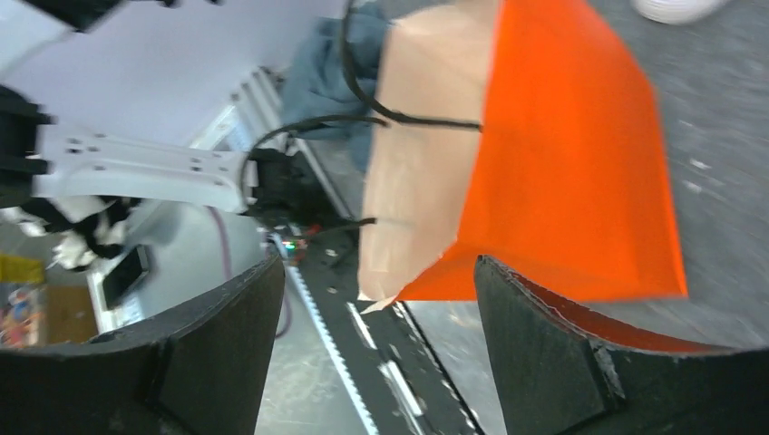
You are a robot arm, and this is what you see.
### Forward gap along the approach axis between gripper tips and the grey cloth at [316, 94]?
0.373 meters

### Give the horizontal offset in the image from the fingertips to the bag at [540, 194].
Right by 0.095 meters

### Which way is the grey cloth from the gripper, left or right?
Left

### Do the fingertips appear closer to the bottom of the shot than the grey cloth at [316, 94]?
Yes

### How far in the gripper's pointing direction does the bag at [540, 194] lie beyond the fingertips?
0.075 meters

